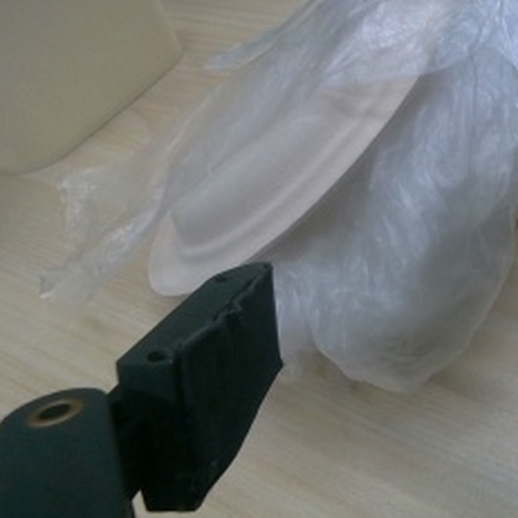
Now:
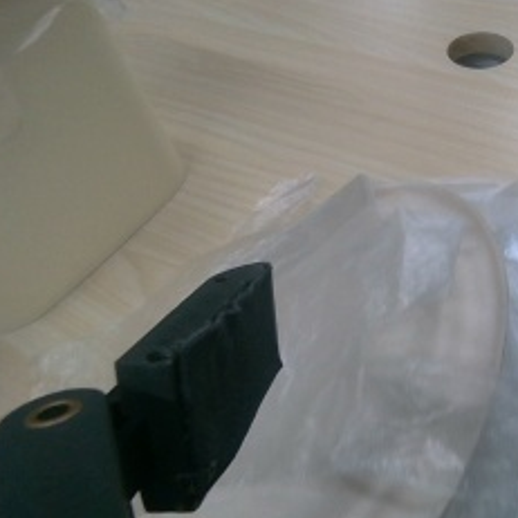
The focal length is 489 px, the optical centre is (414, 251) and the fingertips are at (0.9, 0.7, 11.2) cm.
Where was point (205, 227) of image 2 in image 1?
[201, 85]
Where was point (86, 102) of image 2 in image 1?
out of view
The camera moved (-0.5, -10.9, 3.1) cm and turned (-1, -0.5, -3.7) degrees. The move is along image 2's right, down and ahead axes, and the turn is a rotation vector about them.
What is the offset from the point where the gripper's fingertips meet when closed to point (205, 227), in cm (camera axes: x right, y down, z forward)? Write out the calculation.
In image 1: (201, 85)
Lens distortion: small
Without the rotation = (201, 85) rotated by (1, 0.5, 3.7) degrees = (216, 63)
Disparity in y = 63 - 227 = -164 px
Pixels from centre = 63 - 251 = -188 px
Depth = (focal length · move down - pixels from centre · move ahead) / disparity = (489 · (-10.9) - (-188) · 3.1) / (-164) = (-5330.1 - (-582.8)) / (-164) = -4747.3 / (-164) = 28.9 cm
Right of the camera = (x - centre x) · depth / focal length = (205 - 414) · 28.9 / 489 = -12.4 cm
Down from the camera = (y - centre y) · depth / focal length = (227 - 251) · 28.9 / 489 = -1.4 cm
Offset = (right, down, depth) - fingertips = (-12.4, -1.4, 28.9) - (0.9, 0.7, 11.2) = (-13.3, -2.1, 17.7) cm
Would the fingertips close on that exact spot? no
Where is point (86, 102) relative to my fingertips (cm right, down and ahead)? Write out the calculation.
In image 1: out of view, so can't triangulate
Depth by eye ≈ 23.3 cm
Right of the camera ≈ -15.8 cm
Down from the camera ≈ -7.2 cm
Offset = (right, down, depth) - fingertips = (-15.8, -7.2, 23.3) - (0.9, 0.7, 11.2) = (-16.7, -7.9, 12.1) cm
Would the fingertips close on that exact spot? no
